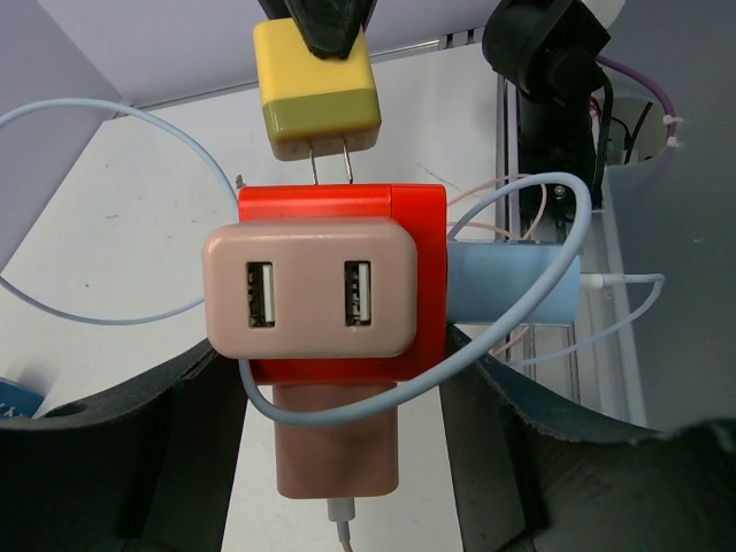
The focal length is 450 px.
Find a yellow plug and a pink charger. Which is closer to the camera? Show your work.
Yellow plug: pixel (317, 87), depth ≈ 15.6 cm
Pink charger: pixel (308, 294), depth ≈ 8.8 cm
Comparison: 8.8 < 15.6
Closer: pink charger
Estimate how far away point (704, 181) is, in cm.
38.0
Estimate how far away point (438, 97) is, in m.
0.553
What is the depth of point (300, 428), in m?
0.135
